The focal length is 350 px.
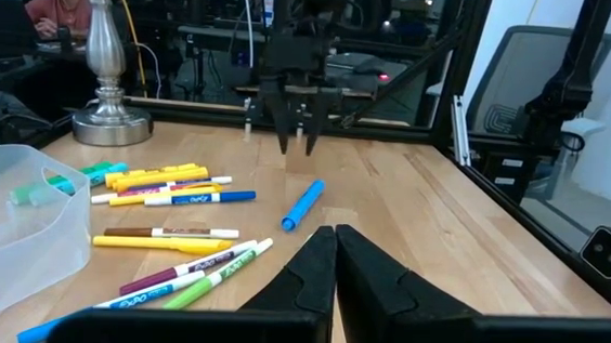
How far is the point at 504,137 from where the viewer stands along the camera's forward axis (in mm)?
838

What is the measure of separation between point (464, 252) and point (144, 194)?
39.7 centimetres

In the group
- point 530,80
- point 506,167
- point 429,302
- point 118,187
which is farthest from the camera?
point 530,80

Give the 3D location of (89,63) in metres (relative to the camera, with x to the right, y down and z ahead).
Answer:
(-0.361, -0.181, 0.573)

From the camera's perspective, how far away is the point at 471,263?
0.40 m

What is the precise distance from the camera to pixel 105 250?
1.120 feet

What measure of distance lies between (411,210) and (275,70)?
0.27m

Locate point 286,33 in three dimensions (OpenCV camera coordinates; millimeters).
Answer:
(-22, -158, 401)

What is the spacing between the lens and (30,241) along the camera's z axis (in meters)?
0.26

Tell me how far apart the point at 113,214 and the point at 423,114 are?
70.3cm

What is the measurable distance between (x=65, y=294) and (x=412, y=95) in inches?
30.13

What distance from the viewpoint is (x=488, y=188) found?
60.5 centimetres

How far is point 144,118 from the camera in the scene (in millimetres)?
625

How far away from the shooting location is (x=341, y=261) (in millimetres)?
87

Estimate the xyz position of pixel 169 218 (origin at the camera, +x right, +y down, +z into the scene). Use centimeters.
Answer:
(-16.1, 5.5, 40.8)

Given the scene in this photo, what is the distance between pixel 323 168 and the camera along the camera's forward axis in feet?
1.99

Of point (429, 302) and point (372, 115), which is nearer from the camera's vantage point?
point (429, 302)

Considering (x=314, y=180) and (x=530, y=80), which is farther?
(x=530, y=80)

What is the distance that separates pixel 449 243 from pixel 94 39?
2.018 feet

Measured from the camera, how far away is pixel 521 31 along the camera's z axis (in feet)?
3.89

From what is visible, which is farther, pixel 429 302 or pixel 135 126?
pixel 135 126

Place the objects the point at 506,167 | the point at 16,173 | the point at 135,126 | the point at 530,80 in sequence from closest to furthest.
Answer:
the point at 16,173 → the point at 135,126 → the point at 506,167 → the point at 530,80

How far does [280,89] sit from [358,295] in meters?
0.38
